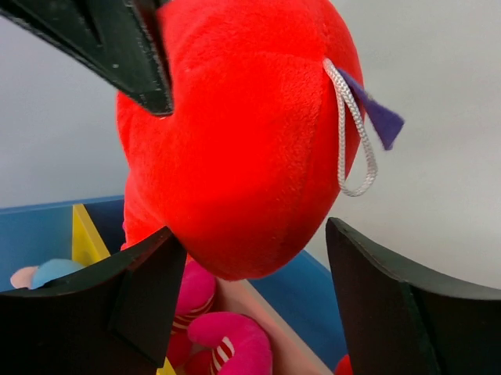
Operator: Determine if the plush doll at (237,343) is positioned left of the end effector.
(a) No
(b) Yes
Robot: b
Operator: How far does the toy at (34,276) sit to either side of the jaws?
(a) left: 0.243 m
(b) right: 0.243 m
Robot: a
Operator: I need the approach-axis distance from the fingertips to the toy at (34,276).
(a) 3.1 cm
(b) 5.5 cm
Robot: b
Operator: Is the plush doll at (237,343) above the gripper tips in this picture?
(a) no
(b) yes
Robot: a
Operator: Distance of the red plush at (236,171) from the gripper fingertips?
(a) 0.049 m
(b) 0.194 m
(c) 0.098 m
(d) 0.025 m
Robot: a
